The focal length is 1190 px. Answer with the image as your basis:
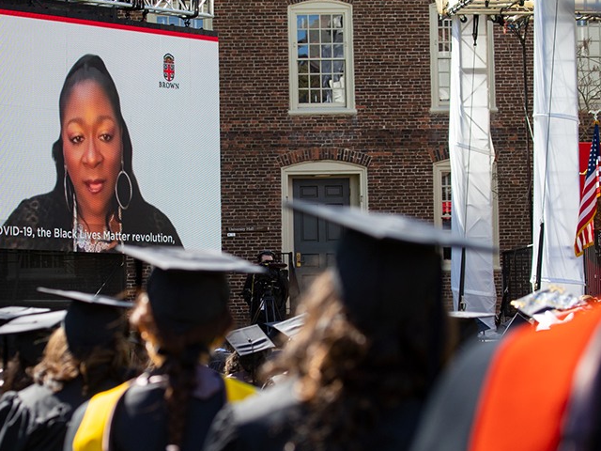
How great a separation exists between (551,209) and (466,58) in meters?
6.02

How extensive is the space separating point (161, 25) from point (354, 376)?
62.1 ft

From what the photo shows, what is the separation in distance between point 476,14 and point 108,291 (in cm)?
782

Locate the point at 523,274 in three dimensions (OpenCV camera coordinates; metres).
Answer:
(4.20, 0.93, 22.52)

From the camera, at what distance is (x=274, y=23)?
974 inches

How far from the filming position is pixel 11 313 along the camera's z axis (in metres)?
6.19

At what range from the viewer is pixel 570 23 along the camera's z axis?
13357 mm

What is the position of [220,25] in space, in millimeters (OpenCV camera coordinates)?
(-1668, -4145, 24608)

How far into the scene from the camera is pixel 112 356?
15.9ft

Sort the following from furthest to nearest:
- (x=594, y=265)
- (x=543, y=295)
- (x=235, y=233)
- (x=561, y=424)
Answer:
(x=235, y=233)
(x=594, y=265)
(x=543, y=295)
(x=561, y=424)

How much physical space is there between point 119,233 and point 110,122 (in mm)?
1898

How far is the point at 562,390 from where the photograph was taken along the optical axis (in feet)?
5.26

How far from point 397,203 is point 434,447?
23138 millimetres

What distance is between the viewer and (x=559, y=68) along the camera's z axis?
13.3 m

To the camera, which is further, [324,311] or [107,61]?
[107,61]

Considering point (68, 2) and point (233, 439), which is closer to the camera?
point (233, 439)

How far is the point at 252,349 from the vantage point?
1014 centimetres

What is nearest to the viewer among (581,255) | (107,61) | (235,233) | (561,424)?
(561,424)

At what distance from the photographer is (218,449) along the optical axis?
7.98 feet

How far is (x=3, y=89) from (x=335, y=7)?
8.51 metres

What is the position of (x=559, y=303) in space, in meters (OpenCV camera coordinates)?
(1.63, 0.49, 7.54)

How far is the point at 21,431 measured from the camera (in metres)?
4.71

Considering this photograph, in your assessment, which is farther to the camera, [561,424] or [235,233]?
[235,233]
